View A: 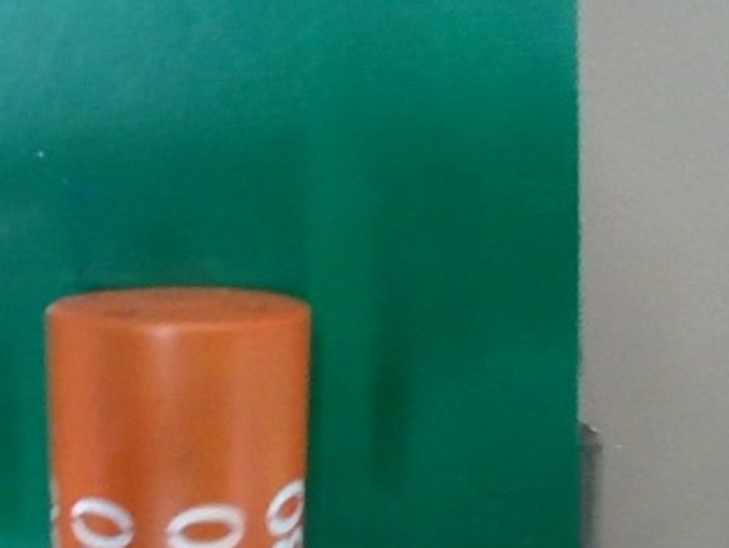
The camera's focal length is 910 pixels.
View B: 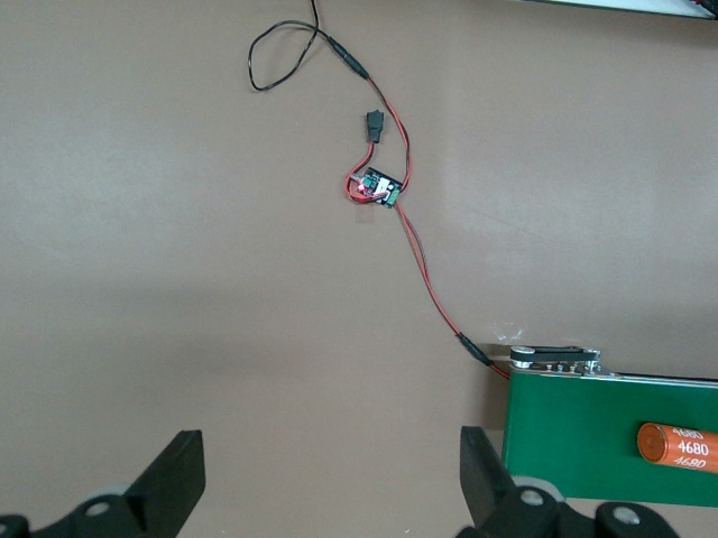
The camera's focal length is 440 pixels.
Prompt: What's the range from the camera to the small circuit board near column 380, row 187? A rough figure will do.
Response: 55cm

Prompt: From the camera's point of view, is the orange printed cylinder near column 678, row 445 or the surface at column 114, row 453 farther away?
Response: the surface at column 114, row 453

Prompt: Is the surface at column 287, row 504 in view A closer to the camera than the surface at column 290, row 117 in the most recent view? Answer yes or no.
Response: yes

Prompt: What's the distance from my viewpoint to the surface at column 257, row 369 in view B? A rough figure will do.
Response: 57cm

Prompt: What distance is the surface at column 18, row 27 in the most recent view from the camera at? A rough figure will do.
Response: 53cm

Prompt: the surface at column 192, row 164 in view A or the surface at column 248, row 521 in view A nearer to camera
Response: the surface at column 248, row 521 in view A

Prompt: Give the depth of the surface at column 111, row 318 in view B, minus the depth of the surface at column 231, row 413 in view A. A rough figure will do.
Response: 42cm

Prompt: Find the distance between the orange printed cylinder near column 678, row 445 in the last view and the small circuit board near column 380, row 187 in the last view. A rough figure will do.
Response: 45cm

